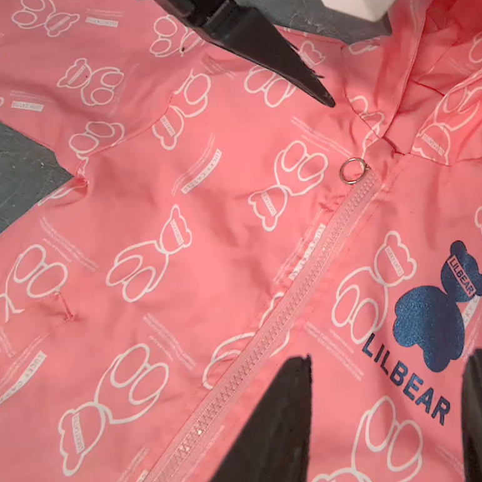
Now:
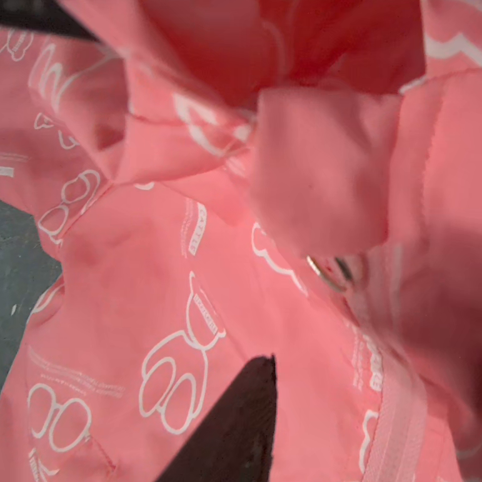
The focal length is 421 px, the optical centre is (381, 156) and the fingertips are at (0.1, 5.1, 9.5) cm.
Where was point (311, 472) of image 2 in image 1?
[223, 327]
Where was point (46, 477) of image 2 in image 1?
[10, 313]
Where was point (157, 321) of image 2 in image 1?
[141, 229]
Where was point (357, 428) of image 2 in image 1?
[266, 302]
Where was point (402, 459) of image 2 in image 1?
[291, 314]
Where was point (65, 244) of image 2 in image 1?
[92, 161]
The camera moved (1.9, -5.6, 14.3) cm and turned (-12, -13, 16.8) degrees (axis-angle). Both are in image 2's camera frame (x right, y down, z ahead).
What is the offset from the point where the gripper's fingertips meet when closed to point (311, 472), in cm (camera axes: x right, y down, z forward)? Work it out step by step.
Match in image 1: (223, 327)
Lens distortion: small
With the camera's turn undone = (223, 327) rotated by (12, 13, -16.8) degrees = (368, 247)
Parallax in y = 247 − 472 = -225 px
Pixels from centre = 247 − 156 = 91 px
Depth = (focal length × move down − pixels from centre × move ahead) ÷ parallax = (421 × (-5.6) − 91 × 14.3) ÷ (-225) = (-2357.6 − 1301.3) ÷ (-225) = -3658.9 ÷ (-225) = 16.3 cm
Right of the camera ≈ -2.7 cm
Down from the camera ≈ 11.4 cm
From the fingertips = (right, down, depth) − fingertips = (-2.7, 11.4, 16.3) − (0.1, 5.1, 9.5) = (-2.8, 6.3, 6.8) cm
Would the fingertips close on that exact spot? no
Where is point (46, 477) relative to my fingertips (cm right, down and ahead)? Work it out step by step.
Match in image 1: (10, 313)
Lens distortion: small
With the camera's turn undone = (10, 313) rotated by (12, 13, -16.8) degrees = (205, 273)
Parallax in y = 273 − 477 = -204 px
Pixels from centre = 273 − 156 = 117 px
Depth = (focal length × move down − pixels from centre × move ahead) ÷ parallax = (421 × (-5.6) − 117 × 14.3) ÷ (-204) = (-2357.6 − 1673.1) ÷ (-204) = -4030.7 ÷ (-204) = 19.8 cm
Right of the camera ≈ -15.8 cm
Down from the camera ≈ 14.1 cm
From the fingertips = (right, down, depth) − fingertips = (-15.8, 14.1, 19.8) − (0.1, 5.1, 9.5) = (-15.9, 9.0, 10.3) cm
Would the fingertips close on that exact spot? no
